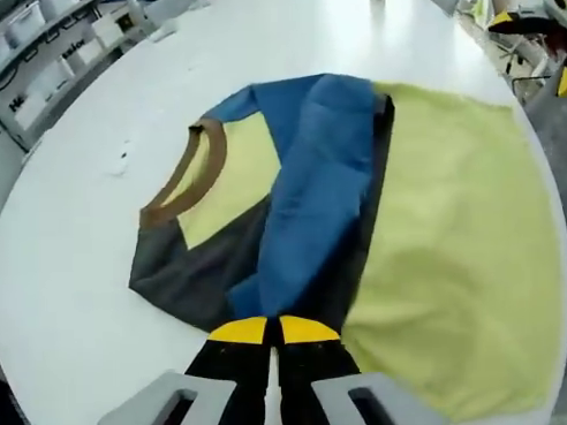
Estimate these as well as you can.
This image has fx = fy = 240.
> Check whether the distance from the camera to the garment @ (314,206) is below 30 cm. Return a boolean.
True
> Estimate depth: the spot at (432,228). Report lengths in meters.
0.170 m
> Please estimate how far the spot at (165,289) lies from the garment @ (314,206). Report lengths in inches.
5.3 in
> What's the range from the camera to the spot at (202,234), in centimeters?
20.2 cm
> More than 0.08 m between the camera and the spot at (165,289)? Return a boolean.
True
